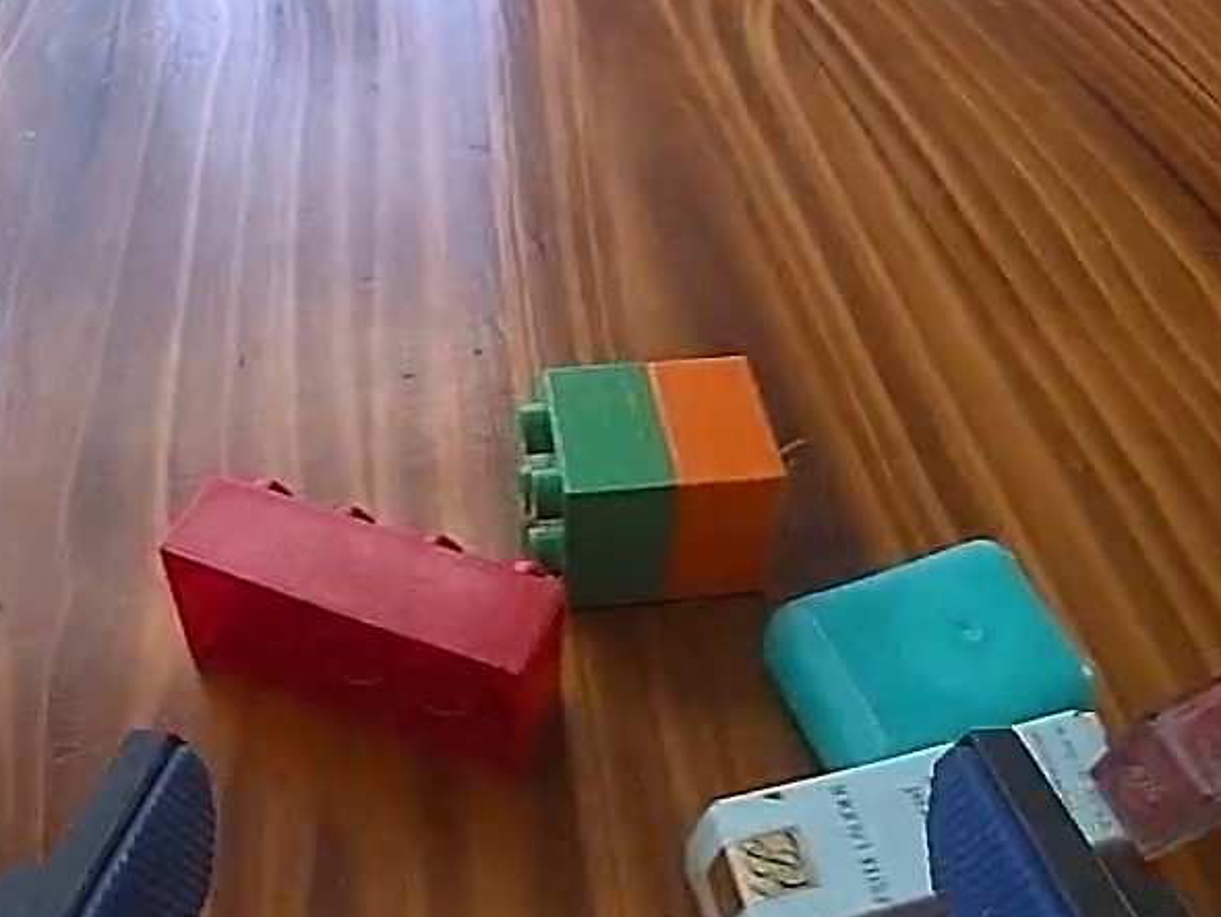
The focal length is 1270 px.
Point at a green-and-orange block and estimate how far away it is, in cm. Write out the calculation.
Pixel: (657, 468)
Edge pixels: (522, 490), (785, 472)
Size in the image = √((785 - 522)² + (490 - 472)²) = 264 px
Actual size ≈ 4.4 cm
Distance from the camera = focal length × actual size / size in the image = 1270 × 4.4 / 264 = 21.2 cm
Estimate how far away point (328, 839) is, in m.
0.193
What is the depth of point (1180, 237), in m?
0.327
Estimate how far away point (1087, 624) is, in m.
0.229
